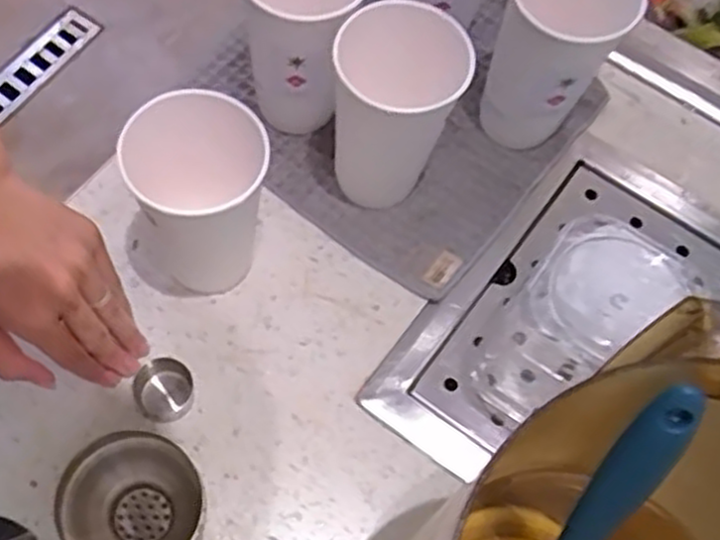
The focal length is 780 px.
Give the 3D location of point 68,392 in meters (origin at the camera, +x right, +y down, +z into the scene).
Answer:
(-0.200, 0.084, 0.514)

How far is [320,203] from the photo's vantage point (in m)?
0.595

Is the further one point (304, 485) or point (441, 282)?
point (441, 282)

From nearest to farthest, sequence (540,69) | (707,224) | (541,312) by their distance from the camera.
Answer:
(541,312) < (540,69) < (707,224)

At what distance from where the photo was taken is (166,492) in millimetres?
468

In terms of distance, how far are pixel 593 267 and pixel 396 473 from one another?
18.5 cm

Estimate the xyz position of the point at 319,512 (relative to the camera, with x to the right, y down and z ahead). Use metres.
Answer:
(-0.026, 0.159, 0.497)

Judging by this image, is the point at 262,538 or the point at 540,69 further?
the point at 540,69

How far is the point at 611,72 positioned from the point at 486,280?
0.761 feet

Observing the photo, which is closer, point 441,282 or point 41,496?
point 41,496

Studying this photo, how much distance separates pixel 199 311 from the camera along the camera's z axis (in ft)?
1.812

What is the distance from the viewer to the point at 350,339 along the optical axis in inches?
21.80

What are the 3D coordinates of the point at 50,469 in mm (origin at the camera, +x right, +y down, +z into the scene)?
(-206, 132, 493)

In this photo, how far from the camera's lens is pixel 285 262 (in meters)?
0.581

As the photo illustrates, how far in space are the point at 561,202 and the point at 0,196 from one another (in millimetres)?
408

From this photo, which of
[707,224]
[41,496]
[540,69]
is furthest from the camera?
[707,224]

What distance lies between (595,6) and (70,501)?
0.445m

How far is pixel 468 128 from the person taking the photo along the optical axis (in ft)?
2.123

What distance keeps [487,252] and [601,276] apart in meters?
0.146

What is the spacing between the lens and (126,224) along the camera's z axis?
1.891ft

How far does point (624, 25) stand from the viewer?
1.695ft

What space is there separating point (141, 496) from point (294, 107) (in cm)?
30.2

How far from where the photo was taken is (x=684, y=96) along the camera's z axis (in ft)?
2.263
